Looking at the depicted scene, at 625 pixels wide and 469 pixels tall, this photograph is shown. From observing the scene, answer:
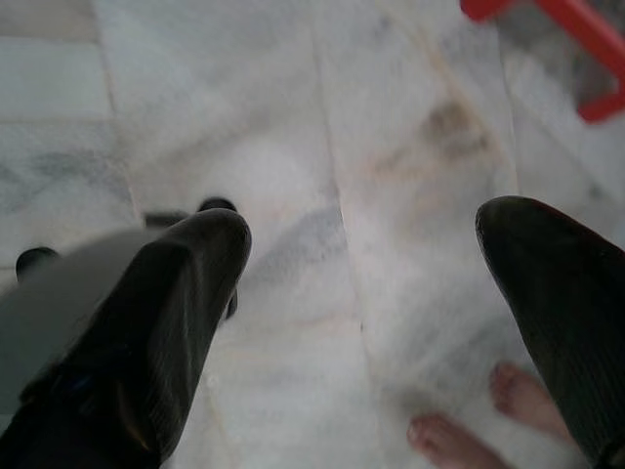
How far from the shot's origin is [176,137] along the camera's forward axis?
1.957 feet

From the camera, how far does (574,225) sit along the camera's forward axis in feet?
0.258

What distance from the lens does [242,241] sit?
102 millimetres

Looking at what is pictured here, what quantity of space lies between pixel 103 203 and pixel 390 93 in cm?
47.3

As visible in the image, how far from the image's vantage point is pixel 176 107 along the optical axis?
59.3 cm

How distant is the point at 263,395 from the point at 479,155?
1.769ft

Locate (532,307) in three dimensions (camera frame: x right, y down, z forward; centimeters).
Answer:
(4.4, 1.6, 8.0)

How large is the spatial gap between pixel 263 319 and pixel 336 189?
9.45 inches

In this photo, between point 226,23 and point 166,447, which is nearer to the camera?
point 166,447

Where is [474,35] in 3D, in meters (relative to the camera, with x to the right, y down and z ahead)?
(0.261, -0.315, 0.657)

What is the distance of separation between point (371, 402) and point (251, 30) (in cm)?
63.3

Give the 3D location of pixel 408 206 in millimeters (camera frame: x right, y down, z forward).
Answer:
(154, -34, 661)

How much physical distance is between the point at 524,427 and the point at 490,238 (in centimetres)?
82.2

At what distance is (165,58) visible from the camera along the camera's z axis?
58.5cm

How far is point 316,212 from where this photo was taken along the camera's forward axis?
63.9 cm

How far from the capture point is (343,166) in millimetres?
638

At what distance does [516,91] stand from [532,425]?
1.911 ft

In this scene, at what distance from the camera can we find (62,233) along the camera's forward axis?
0.583 metres

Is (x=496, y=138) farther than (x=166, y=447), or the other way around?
(x=496, y=138)

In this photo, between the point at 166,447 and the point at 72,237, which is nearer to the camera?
the point at 166,447

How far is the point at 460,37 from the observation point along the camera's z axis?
653mm
